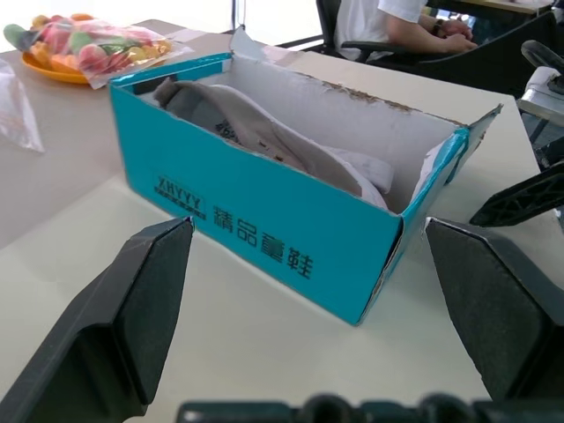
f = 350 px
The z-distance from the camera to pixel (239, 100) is 240 millimeters.
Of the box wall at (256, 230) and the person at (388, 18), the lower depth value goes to the box wall.
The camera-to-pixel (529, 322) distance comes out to 62 millimeters.
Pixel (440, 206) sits 316 millimeters from the camera.
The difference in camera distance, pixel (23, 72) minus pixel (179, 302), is 353 millimeters.
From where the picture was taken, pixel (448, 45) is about 985 millimeters away.
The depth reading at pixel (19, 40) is 459 millimeters.
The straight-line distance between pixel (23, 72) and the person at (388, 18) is 917 millimeters.
